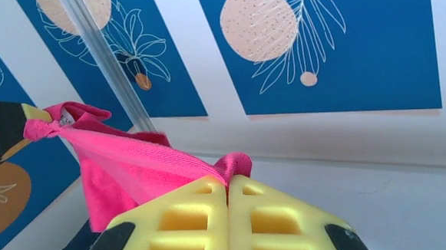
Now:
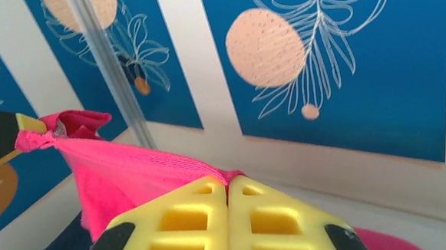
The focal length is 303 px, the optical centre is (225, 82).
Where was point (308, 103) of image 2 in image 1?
[305, 70]
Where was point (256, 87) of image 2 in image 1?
[254, 63]
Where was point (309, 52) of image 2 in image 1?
[301, 19]
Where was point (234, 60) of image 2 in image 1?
[230, 40]
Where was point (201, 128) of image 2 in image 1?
[205, 115]
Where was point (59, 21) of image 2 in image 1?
[56, 25]
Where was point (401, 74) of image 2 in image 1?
[390, 26]
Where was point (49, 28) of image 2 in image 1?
[48, 32]
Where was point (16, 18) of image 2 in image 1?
[15, 25]
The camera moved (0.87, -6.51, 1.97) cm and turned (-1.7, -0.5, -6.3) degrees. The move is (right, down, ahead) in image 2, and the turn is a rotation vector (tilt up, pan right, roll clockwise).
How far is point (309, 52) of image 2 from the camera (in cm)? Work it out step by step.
Match in image 1: (301, 19)
Lens distortion: small
Corrected for the turn = (301, 19) rotated by (1.7, 0.5, 6.3) degrees = (311, 18)
Shift in y = 18 − 52 = -34 px
Pixels from centre = 18 − 82 = -64 px
Depth = (focal length × move down − pixels from centre × move ahead) ÷ shift = (303 × (-6.51) − (-64) × 1.97) ÷ (-34) = (-1972.53 − (-126.08)) ÷ (-34) = -1846.45 ÷ (-34) = 54.3 cm
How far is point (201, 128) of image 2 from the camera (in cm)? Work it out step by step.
Match in image 1: (205, 115)
Lens distortion: small
Corrected for the turn = (205, 115) rotated by (1.7, 0.5, 6.3) degrees = (205, 104)
Shift in y = 104 − 128 = -24 px
Pixels from centre = 104 − 82 = 22 px
Depth = (focal length × move down − pixels from centre × move ahead) ÷ shift = (303 × (-6.51) − 22 × 1.97) ÷ (-24) = (-1972.53 − 43.34) ÷ (-24) = -2015.87 ÷ (-24) = 84.0 cm
